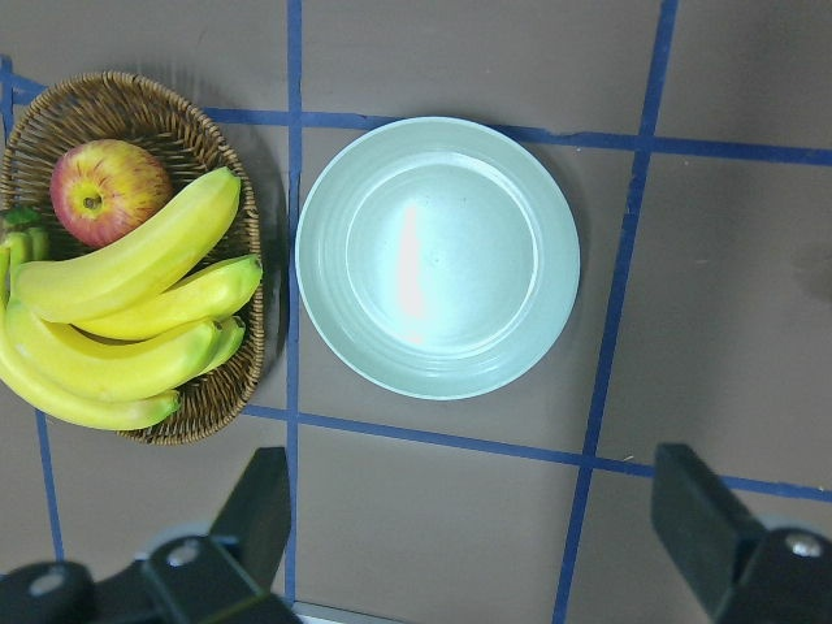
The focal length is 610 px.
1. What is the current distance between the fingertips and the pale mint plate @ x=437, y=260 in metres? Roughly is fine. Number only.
0.28
